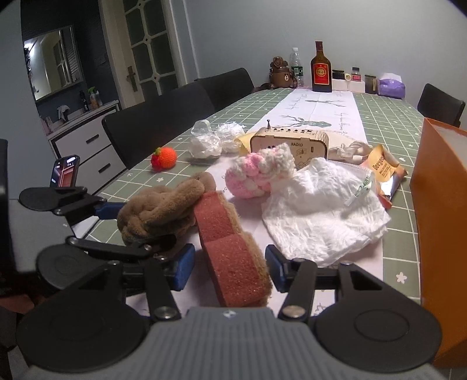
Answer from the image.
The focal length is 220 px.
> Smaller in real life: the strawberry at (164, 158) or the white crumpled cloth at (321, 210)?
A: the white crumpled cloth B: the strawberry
B
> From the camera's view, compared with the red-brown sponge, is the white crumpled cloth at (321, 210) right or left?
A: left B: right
B
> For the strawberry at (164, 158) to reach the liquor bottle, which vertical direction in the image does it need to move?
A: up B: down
A
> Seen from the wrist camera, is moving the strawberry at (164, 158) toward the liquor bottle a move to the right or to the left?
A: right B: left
A
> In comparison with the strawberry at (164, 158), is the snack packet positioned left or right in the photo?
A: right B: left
A
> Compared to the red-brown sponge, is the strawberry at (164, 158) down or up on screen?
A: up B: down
A
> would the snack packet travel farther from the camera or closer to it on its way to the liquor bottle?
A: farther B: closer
A
